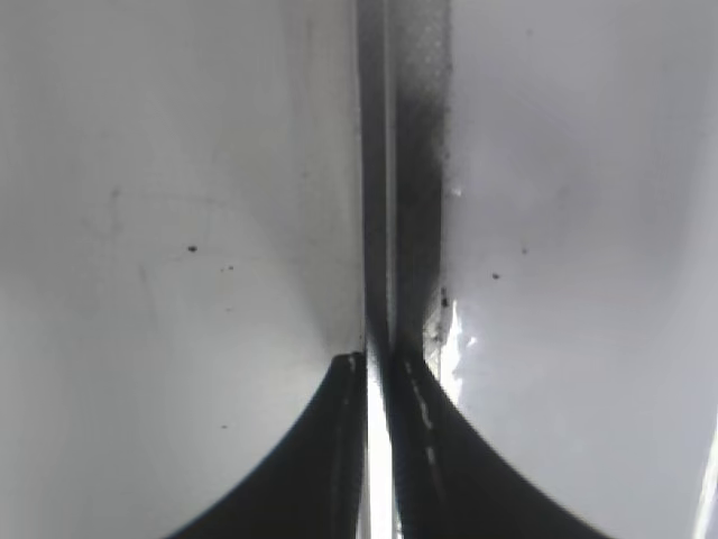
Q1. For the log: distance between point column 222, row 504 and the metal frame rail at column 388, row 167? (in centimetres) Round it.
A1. 7

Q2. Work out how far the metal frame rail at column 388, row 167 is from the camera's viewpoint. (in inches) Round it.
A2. 4

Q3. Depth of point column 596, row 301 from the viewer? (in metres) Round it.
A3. 0.12

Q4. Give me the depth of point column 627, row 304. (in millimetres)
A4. 124

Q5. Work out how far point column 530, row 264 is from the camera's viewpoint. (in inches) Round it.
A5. 5

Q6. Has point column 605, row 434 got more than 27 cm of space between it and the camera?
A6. no

